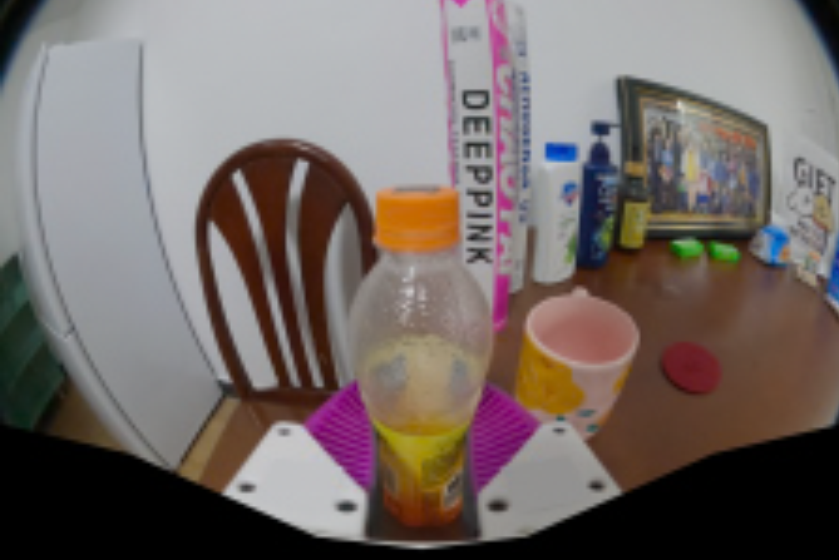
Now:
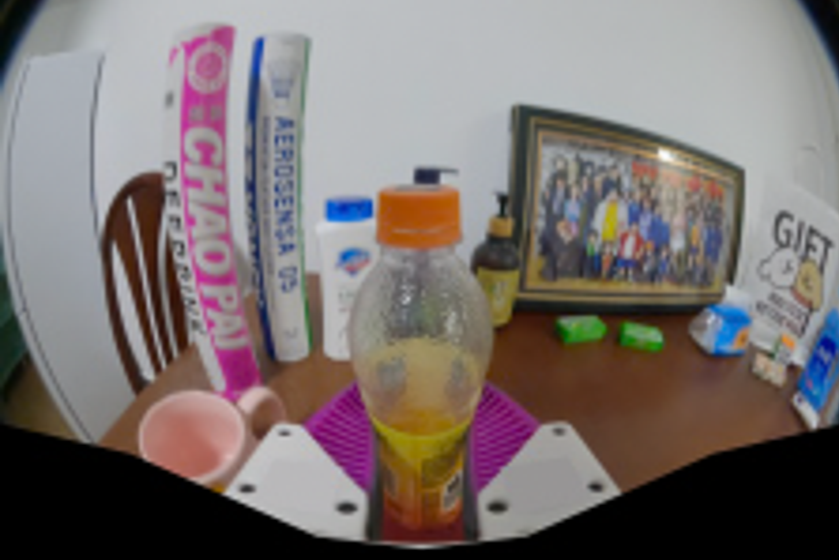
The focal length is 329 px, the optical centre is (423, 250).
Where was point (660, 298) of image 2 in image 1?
[726, 226]
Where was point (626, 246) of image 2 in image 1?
[702, 185]
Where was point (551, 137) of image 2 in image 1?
[646, 102]
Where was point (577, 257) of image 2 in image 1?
[673, 195]
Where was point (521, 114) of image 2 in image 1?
[626, 84]
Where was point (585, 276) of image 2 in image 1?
[678, 209]
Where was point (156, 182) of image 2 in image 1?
[281, 149]
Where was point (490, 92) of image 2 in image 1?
[598, 66]
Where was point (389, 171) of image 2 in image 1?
hidden
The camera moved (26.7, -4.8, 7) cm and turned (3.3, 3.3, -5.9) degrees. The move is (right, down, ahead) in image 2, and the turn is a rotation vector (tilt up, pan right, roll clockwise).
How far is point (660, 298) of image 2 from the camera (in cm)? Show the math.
Match in image 1: (726, 226)
Lens distortion: too large to triangulate
Depth by eye ≈ 53.0 cm
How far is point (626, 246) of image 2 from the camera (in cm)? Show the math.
Match in image 1: (702, 185)
Lens distortion: too large to triangulate
Depth by eye ≈ 52.5 cm
